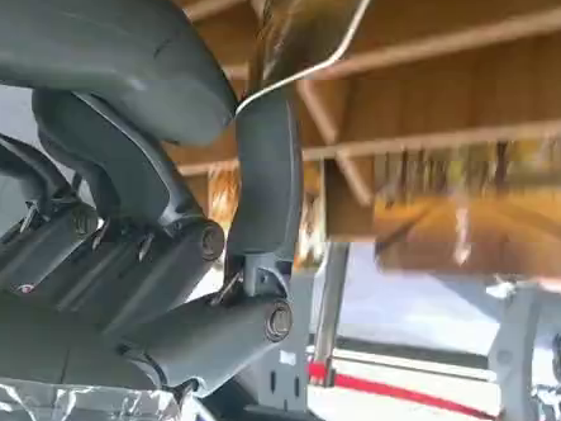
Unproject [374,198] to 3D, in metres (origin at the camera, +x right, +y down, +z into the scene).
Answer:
(0.028, -0.004, 0.168)

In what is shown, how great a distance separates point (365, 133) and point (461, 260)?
0.043 metres

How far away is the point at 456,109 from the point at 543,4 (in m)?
0.033

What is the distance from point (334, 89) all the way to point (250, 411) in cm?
117.1

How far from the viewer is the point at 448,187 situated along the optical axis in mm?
155

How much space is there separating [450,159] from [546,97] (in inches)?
1.33

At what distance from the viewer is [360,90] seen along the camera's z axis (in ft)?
0.512

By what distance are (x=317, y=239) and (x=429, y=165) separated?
0.143 feet

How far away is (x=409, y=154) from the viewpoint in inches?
6.33

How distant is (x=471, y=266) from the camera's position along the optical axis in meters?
0.151

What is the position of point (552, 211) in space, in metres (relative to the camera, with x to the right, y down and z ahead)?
(0.067, 0.000, 0.139)

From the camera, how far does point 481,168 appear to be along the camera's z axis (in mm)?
149

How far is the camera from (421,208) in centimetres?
15.9

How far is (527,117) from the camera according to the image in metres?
0.125

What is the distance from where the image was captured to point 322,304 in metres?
1.948

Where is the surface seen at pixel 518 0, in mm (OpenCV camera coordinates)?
(47, -42, 112)

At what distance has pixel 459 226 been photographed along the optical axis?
0.501ft

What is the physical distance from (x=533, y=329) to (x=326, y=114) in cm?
349.9
